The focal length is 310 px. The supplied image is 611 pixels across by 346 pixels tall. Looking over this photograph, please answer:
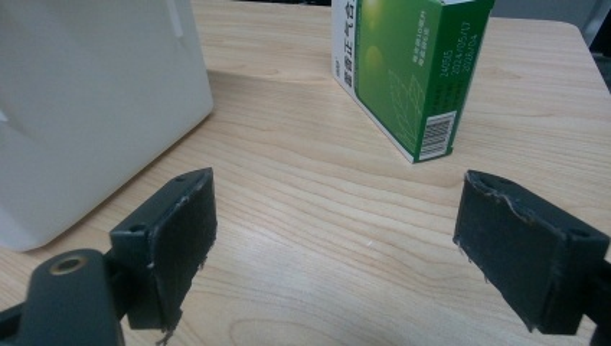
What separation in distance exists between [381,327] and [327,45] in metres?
0.317

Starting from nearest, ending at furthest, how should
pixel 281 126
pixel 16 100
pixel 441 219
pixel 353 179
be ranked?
pixel 16 100, pixel 441 219, pixel 353 179, pixel 281 126

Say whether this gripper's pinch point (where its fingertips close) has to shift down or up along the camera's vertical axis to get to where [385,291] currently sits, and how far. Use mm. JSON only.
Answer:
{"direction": "down", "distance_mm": 44}

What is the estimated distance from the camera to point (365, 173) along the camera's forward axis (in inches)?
7.52

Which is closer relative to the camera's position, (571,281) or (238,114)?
(571,281)

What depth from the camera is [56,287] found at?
5.4cm

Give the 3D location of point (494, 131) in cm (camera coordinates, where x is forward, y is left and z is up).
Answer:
(21.6, -13.2, 2.8)

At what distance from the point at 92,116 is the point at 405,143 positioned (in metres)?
0.176

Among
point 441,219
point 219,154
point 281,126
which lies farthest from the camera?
point 281,126

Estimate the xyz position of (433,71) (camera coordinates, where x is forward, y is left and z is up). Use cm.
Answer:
(15.7, -6.4, 5.1)

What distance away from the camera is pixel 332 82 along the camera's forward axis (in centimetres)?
28.6

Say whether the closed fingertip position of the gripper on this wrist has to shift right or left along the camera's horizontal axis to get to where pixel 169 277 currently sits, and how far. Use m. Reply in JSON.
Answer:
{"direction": "left", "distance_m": 0.038}

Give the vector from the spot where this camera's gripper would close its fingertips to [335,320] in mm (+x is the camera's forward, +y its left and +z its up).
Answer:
(12, -3, -53)

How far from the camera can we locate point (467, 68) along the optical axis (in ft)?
0.527

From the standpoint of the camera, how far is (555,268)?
62 millimetres

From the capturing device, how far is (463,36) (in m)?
0.149

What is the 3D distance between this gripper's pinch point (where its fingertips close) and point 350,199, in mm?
65

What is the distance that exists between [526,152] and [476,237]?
5.89 inches

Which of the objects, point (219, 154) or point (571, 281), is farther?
point (219, 154)

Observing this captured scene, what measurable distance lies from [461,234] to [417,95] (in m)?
0.102

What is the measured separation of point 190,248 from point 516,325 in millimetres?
124

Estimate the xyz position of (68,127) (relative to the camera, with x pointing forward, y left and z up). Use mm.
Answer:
(148, 113, 22)

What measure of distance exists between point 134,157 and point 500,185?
189 mm

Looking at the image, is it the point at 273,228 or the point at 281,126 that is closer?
the point at 273,228

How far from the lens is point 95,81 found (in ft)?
0.508

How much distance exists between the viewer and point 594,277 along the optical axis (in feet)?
0.199

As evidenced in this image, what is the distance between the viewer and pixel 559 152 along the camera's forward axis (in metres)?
0.196
